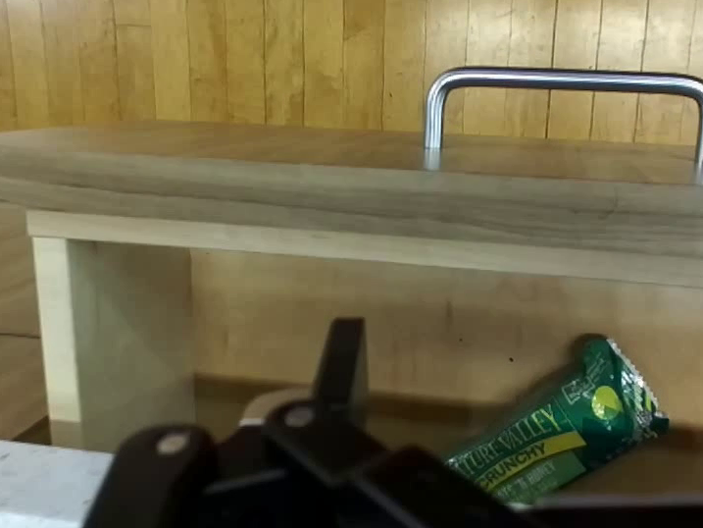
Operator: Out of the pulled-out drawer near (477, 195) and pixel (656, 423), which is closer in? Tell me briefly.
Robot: The pulled-out drawer near (477, 195) sits closer.
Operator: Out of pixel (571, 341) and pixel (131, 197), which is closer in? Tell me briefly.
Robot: Pixel (131, 197) sits closer.
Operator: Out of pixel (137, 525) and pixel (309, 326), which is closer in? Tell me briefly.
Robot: Pixel (137, 525) sits closer.
